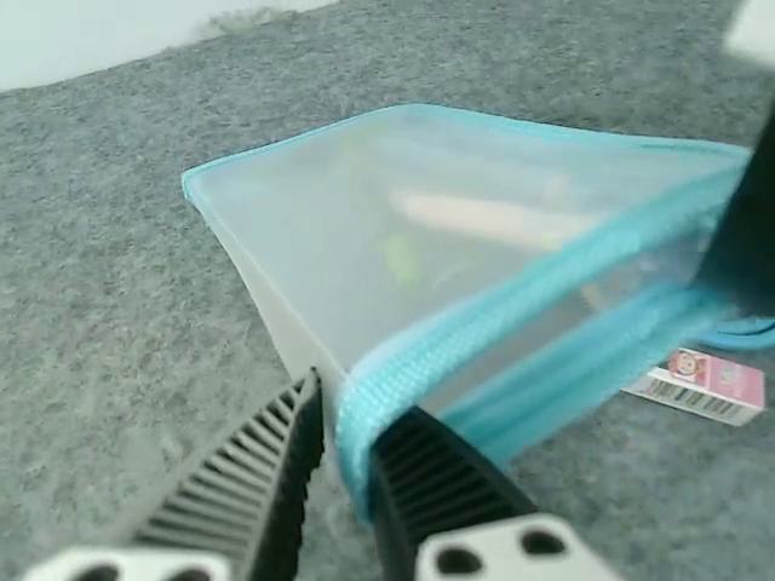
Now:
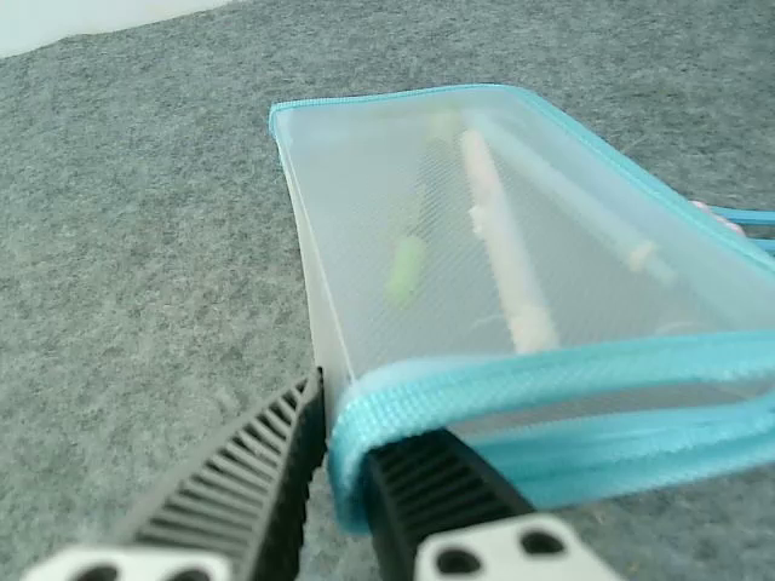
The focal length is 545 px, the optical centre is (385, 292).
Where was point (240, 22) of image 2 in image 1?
[175, 69]
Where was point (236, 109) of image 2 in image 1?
[174, 155]
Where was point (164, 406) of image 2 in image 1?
[107, 458]
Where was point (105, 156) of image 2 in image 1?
[44, 210]
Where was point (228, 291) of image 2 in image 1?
[170, 337]
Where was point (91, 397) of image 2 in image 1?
[34, 455]
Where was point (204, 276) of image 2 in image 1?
[146, 324]
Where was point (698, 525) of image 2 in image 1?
[629, 531]
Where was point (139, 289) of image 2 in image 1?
[81, 342]
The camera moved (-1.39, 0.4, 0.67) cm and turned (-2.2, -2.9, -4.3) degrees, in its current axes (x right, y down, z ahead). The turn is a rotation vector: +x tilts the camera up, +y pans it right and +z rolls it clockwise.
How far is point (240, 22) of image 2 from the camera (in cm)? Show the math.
Same point in image 1: (175, 69)
Lens distortion: small
Corrected for the turn = (175, 69) rotated by (2.2, 2.9, 4.3) degrees = (221, 34)
Disparity in x = 221 - 240 = -19 px
Pixels from centre = 221 - 385 = -164 px
Depth = (focal length × move right - pixels from centre × move ahead) / disparity = (545 × (-1.39) - (-164) × 0.67) / (-19) = (-757.55 - (-109.88)) / (-19) = -647.67 / (-19) = 34.1 cm
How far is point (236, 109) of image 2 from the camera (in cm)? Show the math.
Same point in image 1: (174, 155)
Lens distortion: small
Corrected for the turn = (174, 155) rotated by (2.2, 2.9, 4.3) degrees = (214, 121)
Disparity in x = 214 - 236 = -22 px
Pixels from centre = 214 - 385 = -171 px
Depth = (focal length × move right - pixels from centre × move ahead) / disparity = (545 × (-1.39) - (-171) × 0.67) / (-22) = (-757.55 - (-114.57)) / (-22) = -642.98 / (-22) = 29.2 cm
